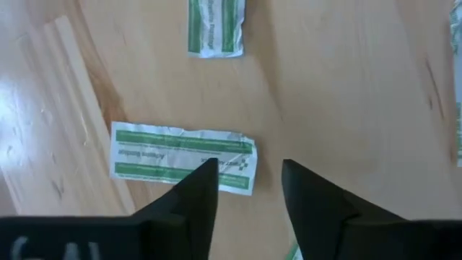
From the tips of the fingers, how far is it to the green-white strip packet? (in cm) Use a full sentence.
The gap from the gripper tips to the green-white strip packet is around 6 centimetres.
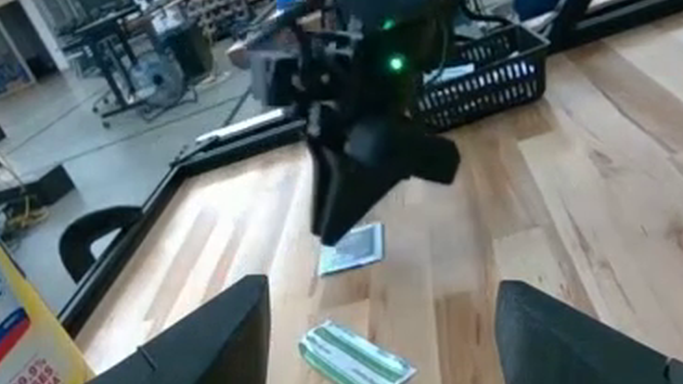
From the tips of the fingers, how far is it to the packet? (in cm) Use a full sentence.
The gap from the gripper tips to the packet is around 38 centimetres.
